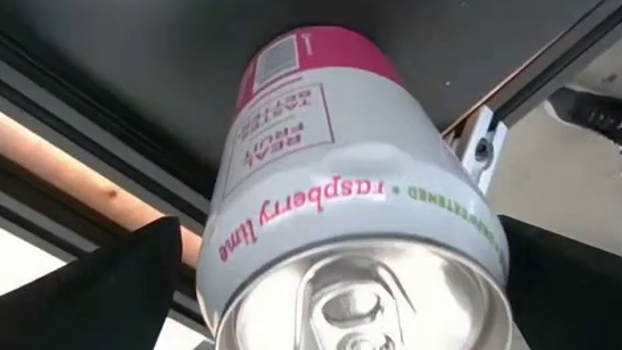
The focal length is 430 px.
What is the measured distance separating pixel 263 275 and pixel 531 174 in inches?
53.81

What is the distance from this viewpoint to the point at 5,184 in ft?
0.65

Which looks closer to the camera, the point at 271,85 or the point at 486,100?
the point at 271,85

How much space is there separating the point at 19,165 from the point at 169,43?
9.4cm

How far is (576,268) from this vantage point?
7.7 cm

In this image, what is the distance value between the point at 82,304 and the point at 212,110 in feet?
0.46

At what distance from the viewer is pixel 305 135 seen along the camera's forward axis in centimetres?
9.4

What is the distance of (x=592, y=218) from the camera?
4.566 feet

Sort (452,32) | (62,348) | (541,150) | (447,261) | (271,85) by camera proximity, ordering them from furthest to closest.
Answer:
(541,150)
(452,32)
(271,85)
(447,261)
(62,348)

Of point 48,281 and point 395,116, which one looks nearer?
point 48,281

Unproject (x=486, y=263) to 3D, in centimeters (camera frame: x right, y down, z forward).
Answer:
(3.2, 1.6, 8.1)

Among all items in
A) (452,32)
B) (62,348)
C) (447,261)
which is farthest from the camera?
(452,32)

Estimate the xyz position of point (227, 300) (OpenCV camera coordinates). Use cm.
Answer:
(-1.6, 2.3, 8.1)

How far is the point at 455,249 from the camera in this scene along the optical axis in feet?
0.25

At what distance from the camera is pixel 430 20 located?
0.18m

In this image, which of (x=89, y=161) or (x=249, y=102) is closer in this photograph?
(x=249, y=102)

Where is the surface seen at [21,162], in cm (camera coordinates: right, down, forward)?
(-13.5, -0.6, 19.4)

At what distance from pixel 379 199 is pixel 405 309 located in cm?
2.6

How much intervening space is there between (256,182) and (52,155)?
0.495 feet

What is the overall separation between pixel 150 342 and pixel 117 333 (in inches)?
0.63

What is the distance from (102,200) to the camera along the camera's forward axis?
8.25 inches

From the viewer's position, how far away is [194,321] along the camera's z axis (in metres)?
0.25

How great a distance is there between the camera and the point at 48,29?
0.561 feet
